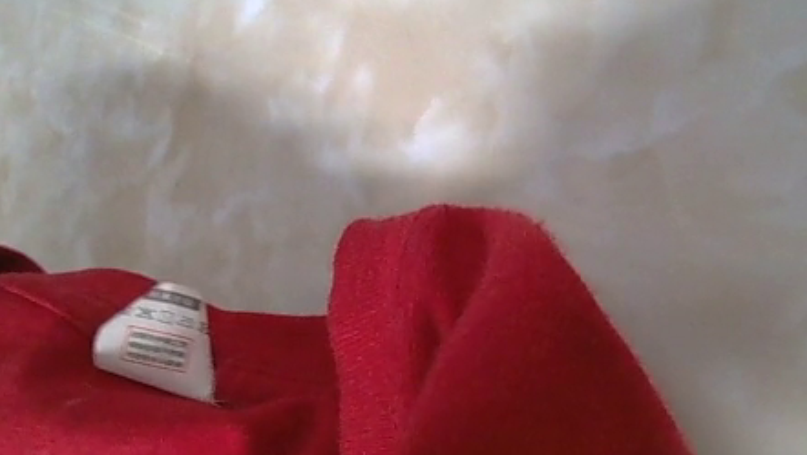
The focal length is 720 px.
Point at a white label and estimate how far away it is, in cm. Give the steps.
Position in the image: (157, 340)
Edges: (109, 318), (210, 351)
Apparent size = √((210 - 109)² + (351 - 318)²) = 106 px
Physical size ≈ 2.2 cm
Distance from the camera = focal length · physical size / apparent size = 720 · 2.2 / 106 = 14.9 cm
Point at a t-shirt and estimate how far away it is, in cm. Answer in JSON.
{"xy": [490, 373], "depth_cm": 7.8}
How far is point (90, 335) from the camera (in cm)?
14.9
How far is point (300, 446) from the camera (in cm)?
13.1
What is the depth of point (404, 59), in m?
0.186
